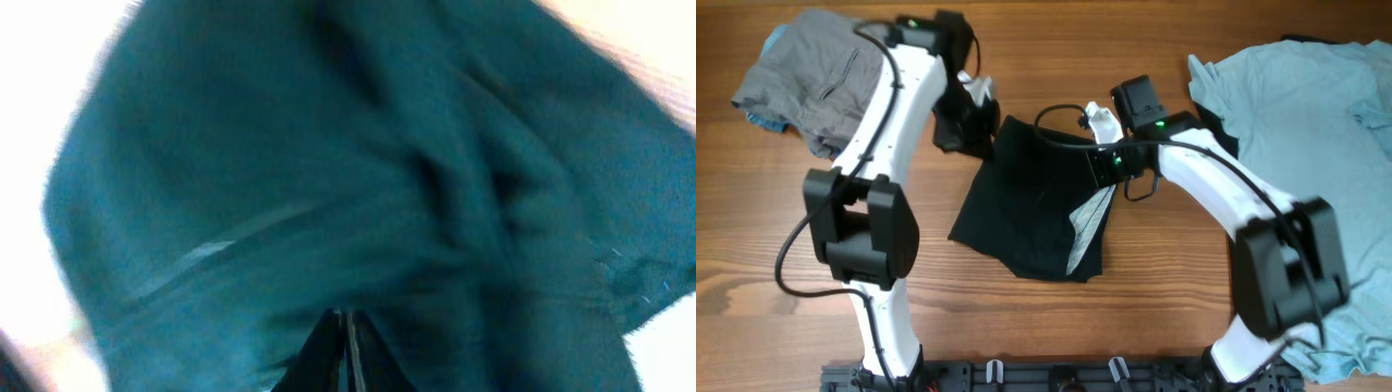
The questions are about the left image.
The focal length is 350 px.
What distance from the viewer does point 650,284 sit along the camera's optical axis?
11.9 cm

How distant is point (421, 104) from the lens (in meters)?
0.14

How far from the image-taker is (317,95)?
161mm

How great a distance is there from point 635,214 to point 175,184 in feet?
0.66

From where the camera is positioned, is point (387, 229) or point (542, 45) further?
point (387, 229)

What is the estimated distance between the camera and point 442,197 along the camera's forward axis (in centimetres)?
14.5

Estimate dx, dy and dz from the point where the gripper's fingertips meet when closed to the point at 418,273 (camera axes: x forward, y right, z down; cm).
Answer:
(5.7, 3.2, -0.1)

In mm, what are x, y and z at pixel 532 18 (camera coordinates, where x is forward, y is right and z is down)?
(125, 67, -63)

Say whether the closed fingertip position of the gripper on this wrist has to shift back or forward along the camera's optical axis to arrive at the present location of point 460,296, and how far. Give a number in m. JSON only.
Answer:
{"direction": "forward", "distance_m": 0.052}

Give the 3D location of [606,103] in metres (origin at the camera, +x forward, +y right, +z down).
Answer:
(0.120, 0.090, -0.031)

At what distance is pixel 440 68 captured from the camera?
13.8 centimetres

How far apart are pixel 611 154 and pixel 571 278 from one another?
0.05m

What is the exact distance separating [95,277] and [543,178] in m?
0.25

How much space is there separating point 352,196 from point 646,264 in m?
0.11

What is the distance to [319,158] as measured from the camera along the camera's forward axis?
16.4cm

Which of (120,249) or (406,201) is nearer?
(406,201)

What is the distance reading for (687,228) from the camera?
4.43 inches

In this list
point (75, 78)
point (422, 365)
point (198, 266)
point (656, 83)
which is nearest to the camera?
point (656, 83)

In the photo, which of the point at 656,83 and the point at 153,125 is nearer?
the point at 656,83

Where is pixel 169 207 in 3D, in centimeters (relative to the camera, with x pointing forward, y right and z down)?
(18.8, -9.4, 0.7)

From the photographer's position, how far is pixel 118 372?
0.21 m

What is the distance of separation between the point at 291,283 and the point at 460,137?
102 mm

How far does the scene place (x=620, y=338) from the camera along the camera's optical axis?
125 millimetres

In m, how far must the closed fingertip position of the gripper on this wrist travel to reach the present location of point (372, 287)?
0.07

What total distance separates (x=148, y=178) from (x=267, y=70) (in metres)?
0.09

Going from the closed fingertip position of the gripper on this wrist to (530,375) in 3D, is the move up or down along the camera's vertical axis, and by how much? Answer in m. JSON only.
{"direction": "down", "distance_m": 0.036}

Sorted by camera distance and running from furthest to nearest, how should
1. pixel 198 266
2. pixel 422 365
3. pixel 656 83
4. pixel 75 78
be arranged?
pixel 75 78
pixel 198 266
pixel 422 365
pixel 656 83
